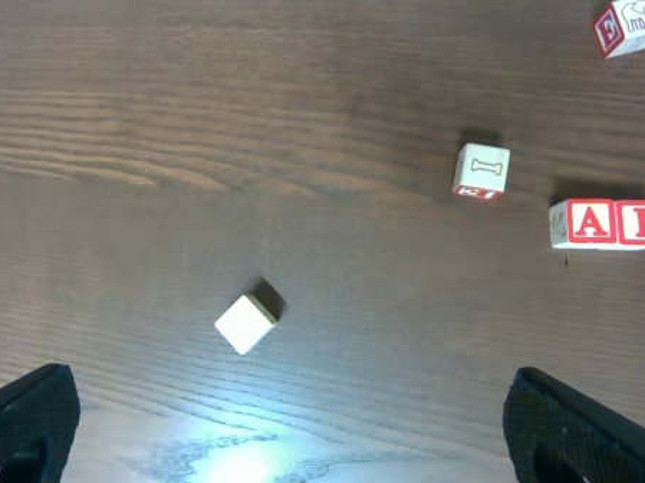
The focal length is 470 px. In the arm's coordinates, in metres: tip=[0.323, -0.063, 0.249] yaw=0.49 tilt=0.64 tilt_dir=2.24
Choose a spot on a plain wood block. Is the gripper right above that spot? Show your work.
Plain wood block: pixel (246, 322)
Going straight down, the gripper lands at: (328, 328)
Gap right in the image ≈ -0.056 m
Gap up in the image ≈ 0.005 m
Image right, in the arm's axes = (cos(yaw), sin(yaw)) = (cos(0.49), sin(0.49)) = (0.882, 0.471)
Image up, in the arm's axes = (-sin(yaw), cos(yaw)) = (-0.471, 0.882)
Move = gap right × image right + gap up × image up = -0.056 × (0.882, 0.471) + 0.005 × (-0.471, 0.882) = (-0.052, -0.022) m
New position = tip + move = (0.323, -0.063) + (-0.052, -0.022) = (0.271, -0.085) m
Length of the move = √((-0.052)² + (-0.022)²) = 0.056 m
Lined up (within 0.02 m)? 0.056 ≥ 0.02, so no
